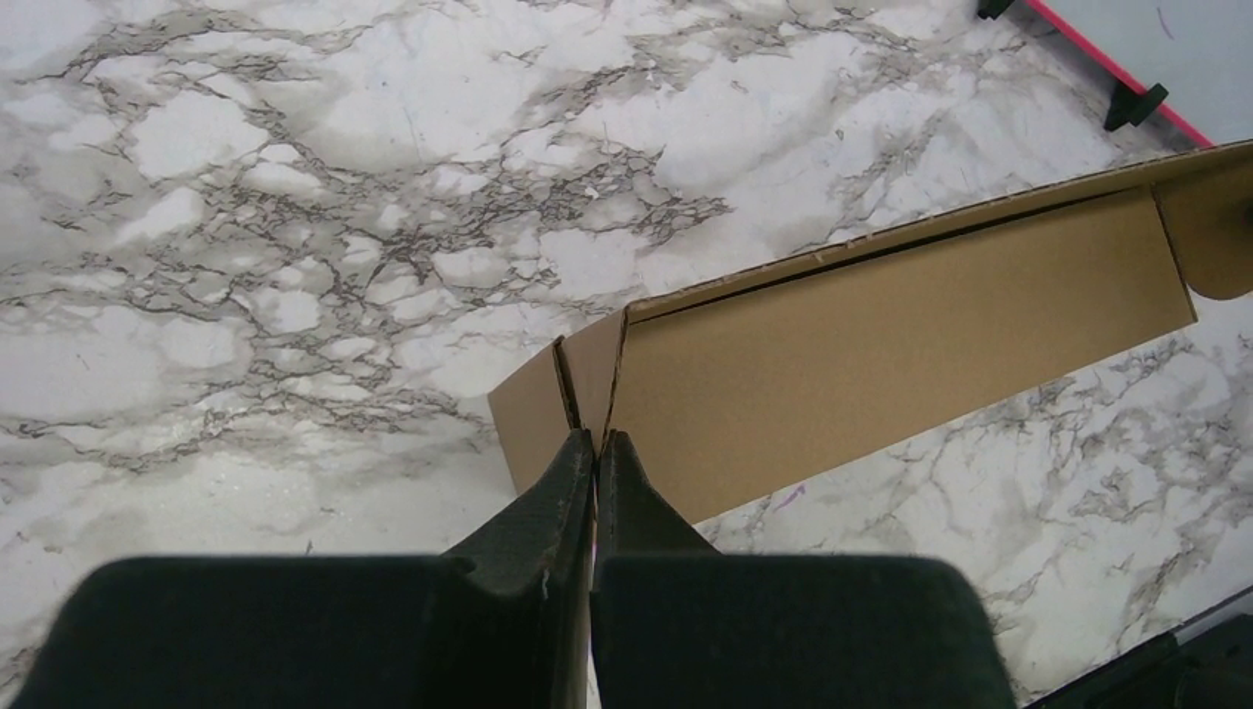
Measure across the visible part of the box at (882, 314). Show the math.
Physical size ~ 6.5 cm
Endpoints: (861, 240), (916, 433)
Apparent size = sqrt((916 - 861)**2 + (433 - 240)**2) = 201 px
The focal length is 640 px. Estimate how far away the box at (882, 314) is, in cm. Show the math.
Distance from the camera = focal length * physical size / apparent size = 640 * 6.5 / 201 = 20.7 cm
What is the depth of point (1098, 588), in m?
0.475
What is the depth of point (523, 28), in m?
0.371
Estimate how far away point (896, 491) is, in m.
0.424
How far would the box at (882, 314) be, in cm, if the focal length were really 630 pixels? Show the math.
Distance from the camera = focal length * physical size / apparent size = 630 * 6.5 / 201 = 20.4 cm
